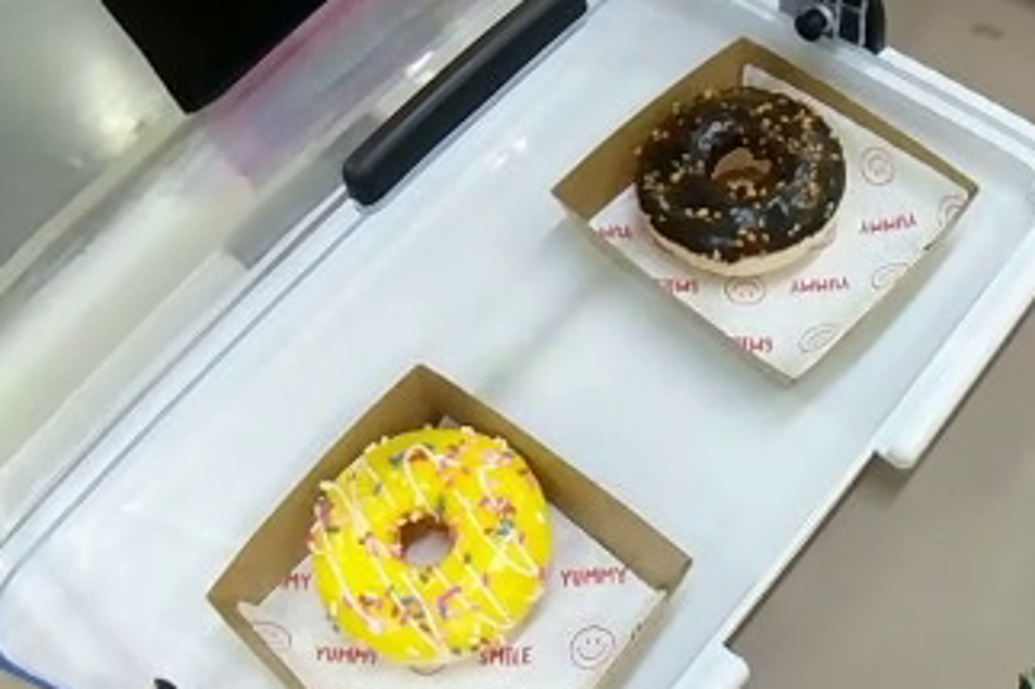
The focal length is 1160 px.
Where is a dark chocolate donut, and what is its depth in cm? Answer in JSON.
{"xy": [741, 216], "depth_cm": 48.9}
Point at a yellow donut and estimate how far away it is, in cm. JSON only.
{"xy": [463, 482], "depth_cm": 43.3}
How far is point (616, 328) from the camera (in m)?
0.500
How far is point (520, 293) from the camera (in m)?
0.513
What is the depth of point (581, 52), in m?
0.584
